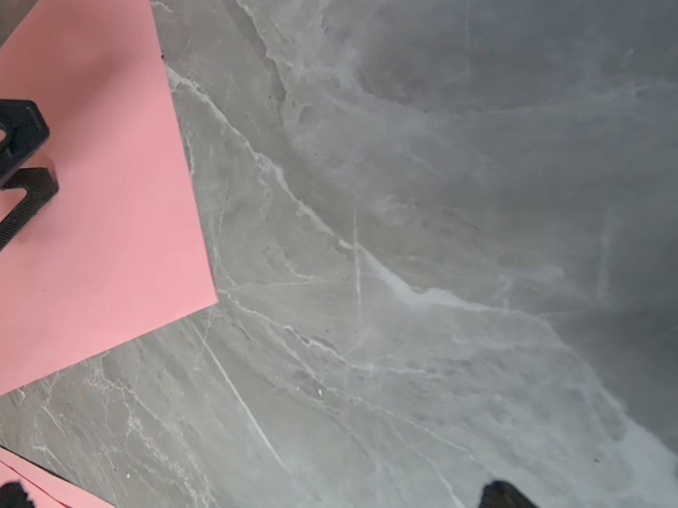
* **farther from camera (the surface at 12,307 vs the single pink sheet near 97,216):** surface at 12,307
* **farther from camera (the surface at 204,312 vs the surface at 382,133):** surface at 204,312
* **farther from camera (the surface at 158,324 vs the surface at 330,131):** surface at 158,324
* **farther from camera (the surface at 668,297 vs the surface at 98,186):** surface at 98,186
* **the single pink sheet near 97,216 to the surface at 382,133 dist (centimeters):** 16.0
